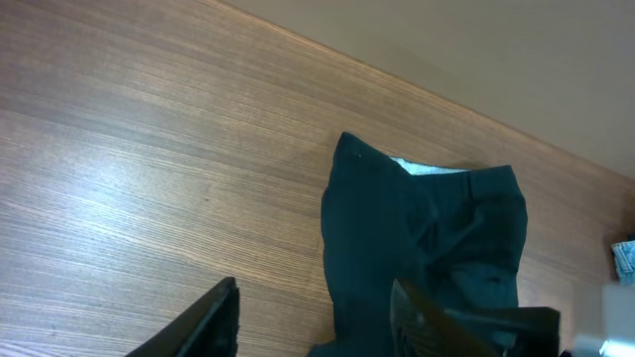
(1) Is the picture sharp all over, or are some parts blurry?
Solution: Mostly clear, with the gripper blurry
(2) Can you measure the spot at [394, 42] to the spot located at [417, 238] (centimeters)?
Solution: around 29.6 cm
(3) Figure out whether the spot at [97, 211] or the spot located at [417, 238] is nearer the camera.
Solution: the spot at [97, 211]
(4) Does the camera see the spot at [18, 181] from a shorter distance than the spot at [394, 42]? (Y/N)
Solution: Y
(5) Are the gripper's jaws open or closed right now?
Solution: Open
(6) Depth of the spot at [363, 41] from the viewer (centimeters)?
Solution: around 50.4 cm
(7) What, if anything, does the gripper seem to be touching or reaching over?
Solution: It's over a dark cloth; contact is unclear
